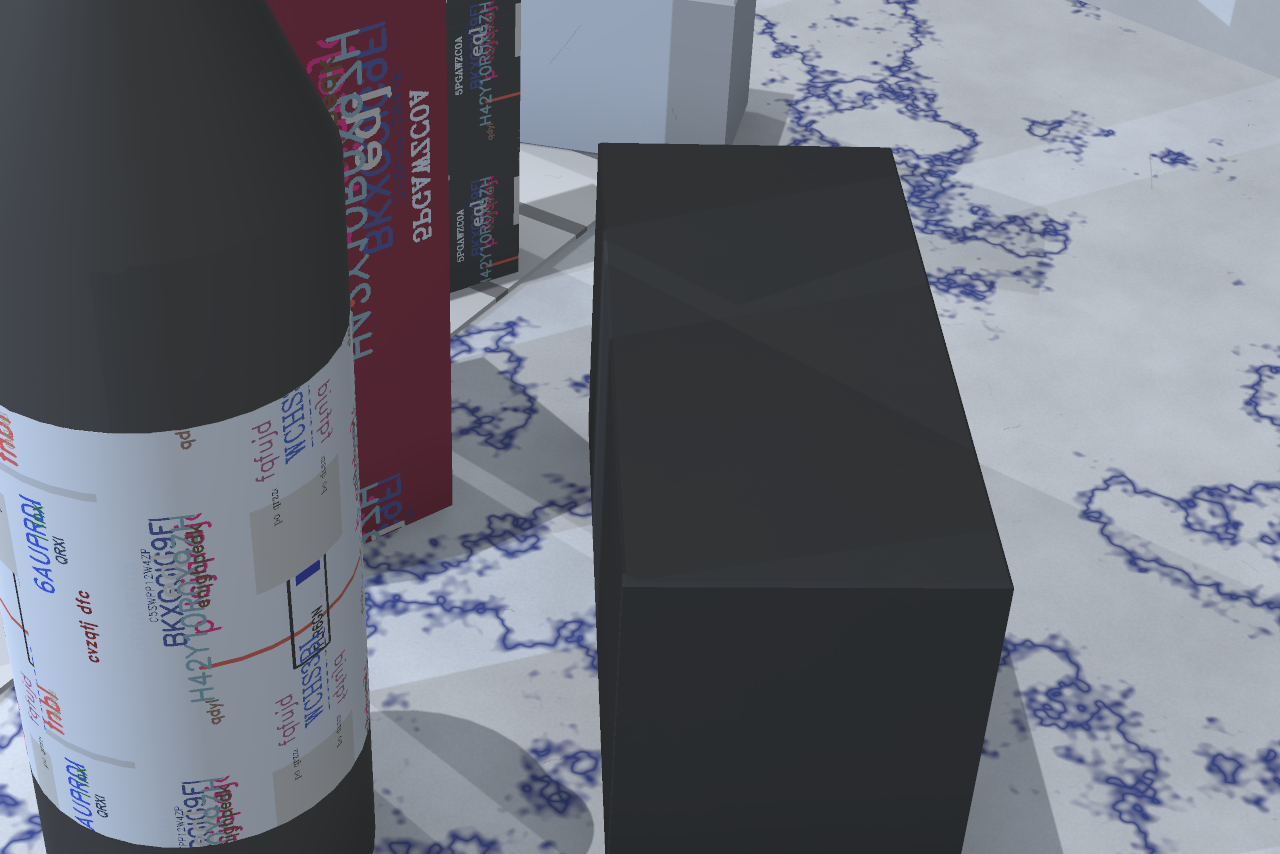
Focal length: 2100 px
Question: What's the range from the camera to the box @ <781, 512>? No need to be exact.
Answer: 45 cm.

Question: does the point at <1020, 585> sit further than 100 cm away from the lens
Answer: No.

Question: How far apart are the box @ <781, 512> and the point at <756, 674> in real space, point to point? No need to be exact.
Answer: 3 cm.

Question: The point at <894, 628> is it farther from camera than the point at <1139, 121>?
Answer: No.

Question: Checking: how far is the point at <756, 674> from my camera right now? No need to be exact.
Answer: 45 cm.

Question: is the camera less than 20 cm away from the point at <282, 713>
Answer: No.

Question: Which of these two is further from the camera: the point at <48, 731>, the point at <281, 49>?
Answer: The point at <48, 731>.

